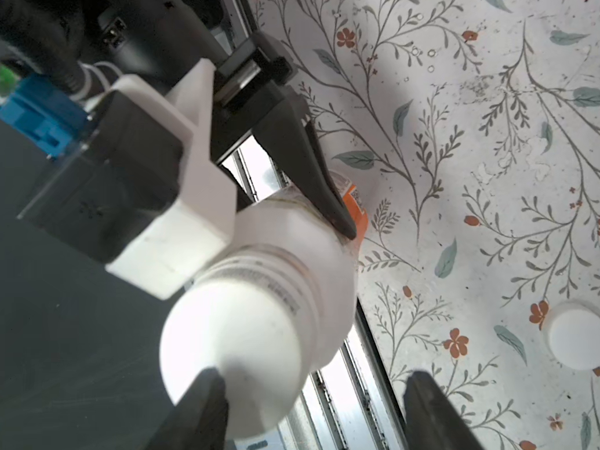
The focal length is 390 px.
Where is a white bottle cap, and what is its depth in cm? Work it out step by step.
Position in the image: (240, 324)
Endpoints: (180, 298), (303, 380)
Span in the image = √((303 − 180)² + (380 − 298)²) = 148 px
Physical span ≈ 4.0 cm
Depth = focal length × physical span ÷ span in the image = 390 × 4.0 ÷ 148 = 10.5 cm
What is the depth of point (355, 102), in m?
0.316
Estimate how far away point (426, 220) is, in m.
0.300
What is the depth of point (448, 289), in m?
0.295
